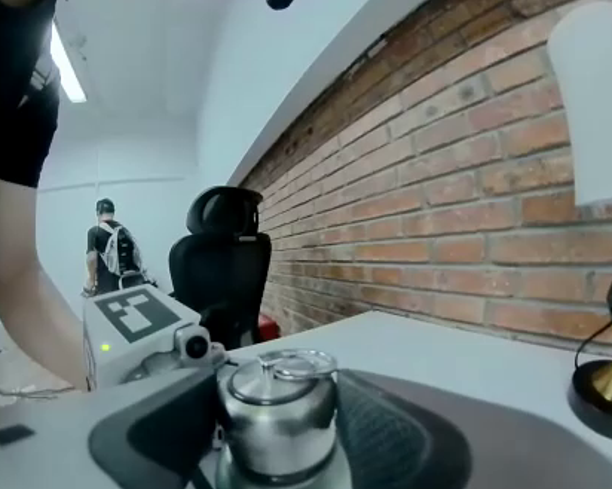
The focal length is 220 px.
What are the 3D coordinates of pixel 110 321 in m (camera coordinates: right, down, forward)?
(-0.132, 0.051, 0.114)

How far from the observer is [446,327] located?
0.43 m

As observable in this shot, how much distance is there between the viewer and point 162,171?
2883mm

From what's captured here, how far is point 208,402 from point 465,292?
49.2 centimetres

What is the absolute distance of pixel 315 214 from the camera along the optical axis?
2.781ft

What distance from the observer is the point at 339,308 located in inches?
29.82

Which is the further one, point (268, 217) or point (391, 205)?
point (268, 217)

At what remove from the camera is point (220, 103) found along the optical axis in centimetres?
145.3

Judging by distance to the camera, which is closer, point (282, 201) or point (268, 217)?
point (282, 201)

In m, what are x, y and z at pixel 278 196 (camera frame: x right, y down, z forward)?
(-0.133, -0.237, 1.102)

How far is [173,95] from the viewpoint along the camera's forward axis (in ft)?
7.69

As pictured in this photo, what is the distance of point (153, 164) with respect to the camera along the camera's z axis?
2.81 metres

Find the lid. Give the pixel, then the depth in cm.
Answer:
(275, 418), 7.1 cm

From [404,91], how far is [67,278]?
4.11 m

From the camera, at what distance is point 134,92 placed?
2092 millimetres

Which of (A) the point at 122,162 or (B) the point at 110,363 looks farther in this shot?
(A) the point at 122,162

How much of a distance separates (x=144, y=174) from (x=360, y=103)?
3.36 metres

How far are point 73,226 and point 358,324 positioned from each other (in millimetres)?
3870
